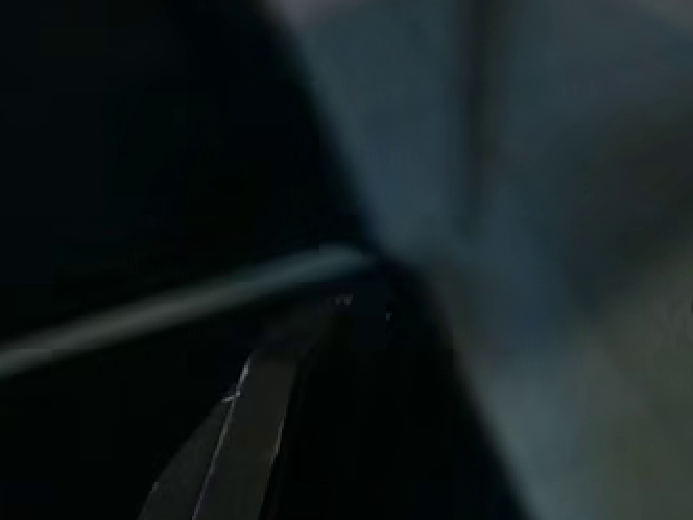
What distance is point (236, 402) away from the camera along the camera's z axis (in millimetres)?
89

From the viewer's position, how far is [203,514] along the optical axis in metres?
0.075

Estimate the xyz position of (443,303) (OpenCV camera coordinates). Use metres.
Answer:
(0.114, 0.050, 0.997)

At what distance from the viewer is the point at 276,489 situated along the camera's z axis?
7.7 cm

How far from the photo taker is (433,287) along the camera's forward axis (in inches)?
39.94

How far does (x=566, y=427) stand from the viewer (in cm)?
88.5

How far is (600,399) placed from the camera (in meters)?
0.901

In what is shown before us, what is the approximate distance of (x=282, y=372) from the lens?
0.087m

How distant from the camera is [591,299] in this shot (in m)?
0.982

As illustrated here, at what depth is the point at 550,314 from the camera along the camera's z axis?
0.975 m
